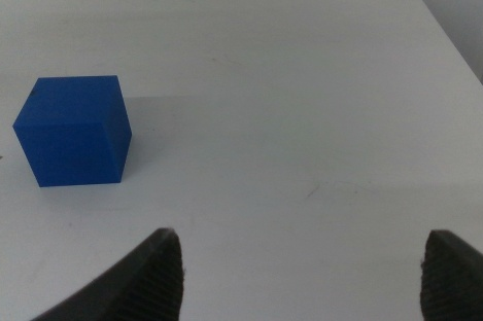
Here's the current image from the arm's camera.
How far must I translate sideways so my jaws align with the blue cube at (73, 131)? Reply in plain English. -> The left-right offset of the blue cube at (73, 131) with respect to the end effector is 5.1 in left.
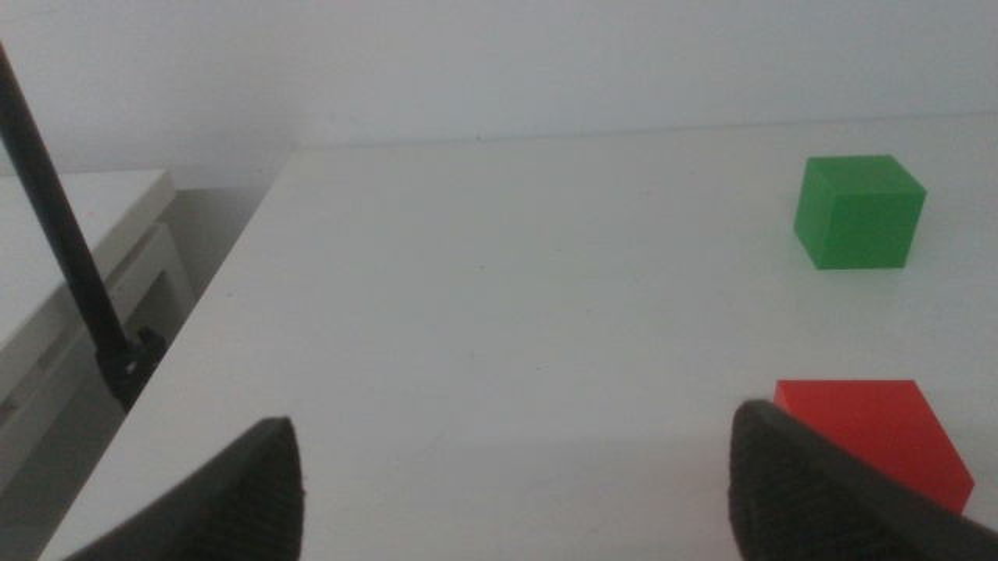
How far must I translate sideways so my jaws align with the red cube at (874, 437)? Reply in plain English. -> The left-right offset of the red cube at (874, 437) with respect to the end effector is 5.2 in right.
